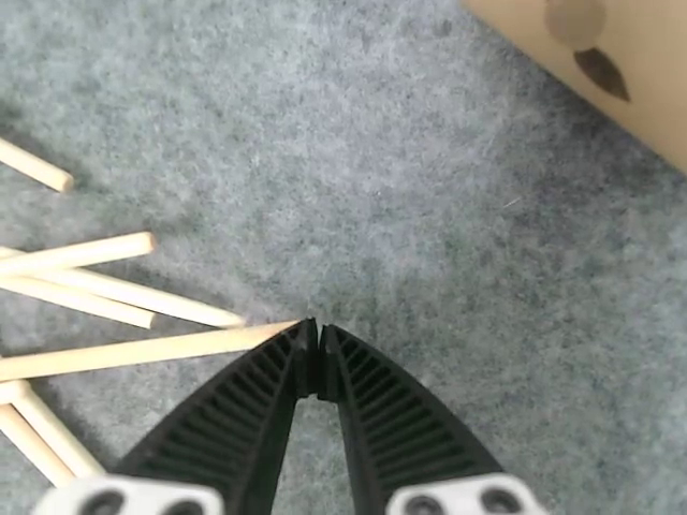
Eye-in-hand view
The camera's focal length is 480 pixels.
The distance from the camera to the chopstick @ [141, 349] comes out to 5.2 inches.
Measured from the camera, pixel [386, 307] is 5.3 inches away.
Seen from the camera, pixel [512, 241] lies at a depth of 5.4 inches.
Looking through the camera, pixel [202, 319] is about 5.3 inches away.
